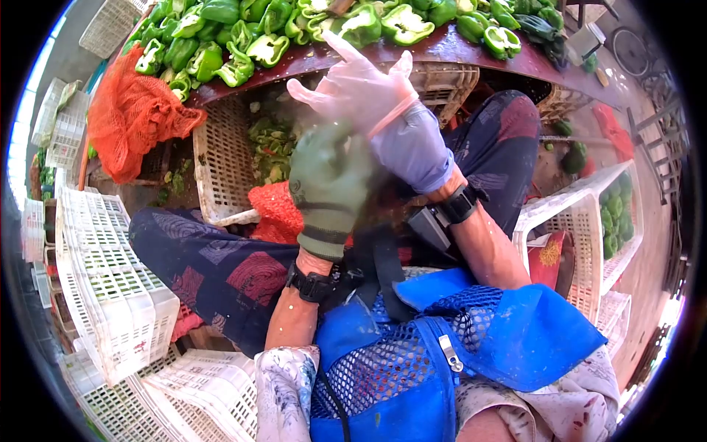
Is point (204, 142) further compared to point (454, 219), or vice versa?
point (204, 142)

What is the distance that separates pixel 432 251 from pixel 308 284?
0.166 meters

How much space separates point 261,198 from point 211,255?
0.465ft

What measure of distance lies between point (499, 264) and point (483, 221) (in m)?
0.062

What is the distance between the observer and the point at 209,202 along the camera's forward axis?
437 mm

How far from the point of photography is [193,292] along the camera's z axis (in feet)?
0.836

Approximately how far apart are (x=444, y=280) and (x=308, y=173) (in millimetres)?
212

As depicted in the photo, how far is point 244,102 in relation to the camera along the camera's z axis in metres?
0.693

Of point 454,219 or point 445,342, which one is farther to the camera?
point 454,219

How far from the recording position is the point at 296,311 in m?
0.237

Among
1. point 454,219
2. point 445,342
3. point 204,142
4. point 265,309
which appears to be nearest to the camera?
point 445,342

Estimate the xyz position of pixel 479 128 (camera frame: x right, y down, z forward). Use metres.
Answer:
(0.207, -0.128, 0.309)

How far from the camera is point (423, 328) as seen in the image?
0.530ft

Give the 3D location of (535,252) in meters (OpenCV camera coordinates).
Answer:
(0.503, 0.123, 0.458)

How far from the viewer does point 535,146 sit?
0.858 ft

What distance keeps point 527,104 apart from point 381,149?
0.265 meters

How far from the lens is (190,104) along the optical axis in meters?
0.363

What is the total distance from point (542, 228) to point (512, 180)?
1.797 feet

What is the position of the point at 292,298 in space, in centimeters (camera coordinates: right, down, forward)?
(-6.8, 10.4, 23.9)

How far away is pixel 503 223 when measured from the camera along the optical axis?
11.35 inches

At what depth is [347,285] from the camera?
0.275m

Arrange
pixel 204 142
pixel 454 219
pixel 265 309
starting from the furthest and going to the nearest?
pixel 204 142, pixel 265 309, pixel 454 219

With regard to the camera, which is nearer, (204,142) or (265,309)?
(265,309)
